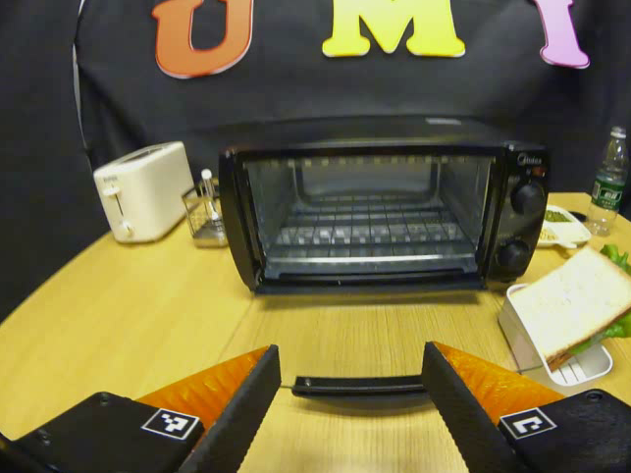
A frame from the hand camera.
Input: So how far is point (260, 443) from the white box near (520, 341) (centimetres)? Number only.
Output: 25.1
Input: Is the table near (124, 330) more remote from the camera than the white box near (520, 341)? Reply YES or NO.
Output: YES
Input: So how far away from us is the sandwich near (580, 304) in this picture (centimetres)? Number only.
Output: 19.9
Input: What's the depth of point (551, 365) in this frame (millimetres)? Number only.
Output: 195
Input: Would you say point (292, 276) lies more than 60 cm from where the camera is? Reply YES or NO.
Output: NO
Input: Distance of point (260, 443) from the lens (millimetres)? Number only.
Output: 204
